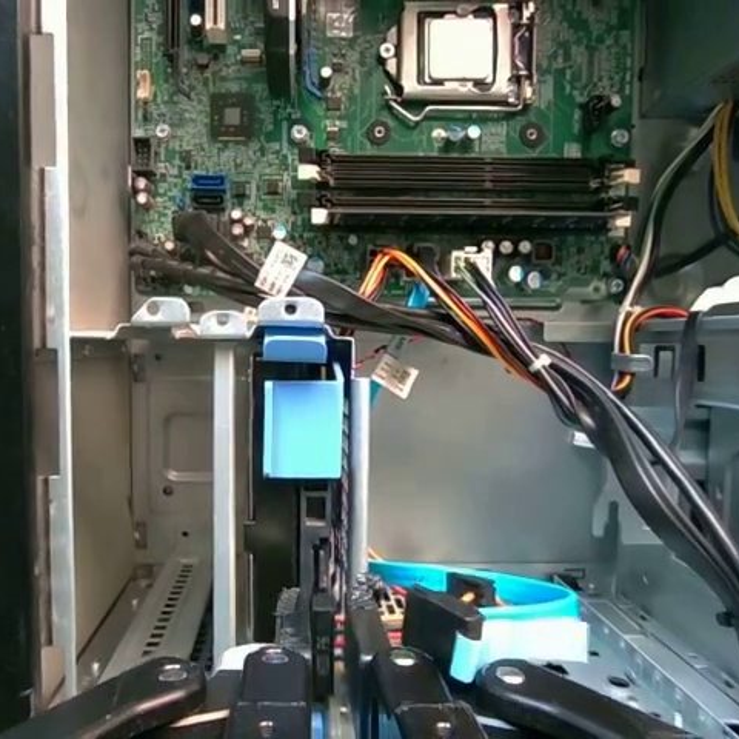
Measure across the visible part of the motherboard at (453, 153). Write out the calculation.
Real span: about 24.2 cm
Edge pixels: (131, 153), (630, 153)
Span in pixels = 630 - 131 = 499 px
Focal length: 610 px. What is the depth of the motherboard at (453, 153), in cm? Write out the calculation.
Distance = focal length * real span / span in pixels = 610 * 24.2 / 499 = 29.6 cm
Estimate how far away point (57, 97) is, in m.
0.147
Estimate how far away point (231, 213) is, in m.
0.288
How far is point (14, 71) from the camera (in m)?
0.139
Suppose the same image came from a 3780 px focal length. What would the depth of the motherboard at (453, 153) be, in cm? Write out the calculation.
Distance = focal length * real span / span in pixels = 3780 * 24.2 / 499 = 183.3 cm
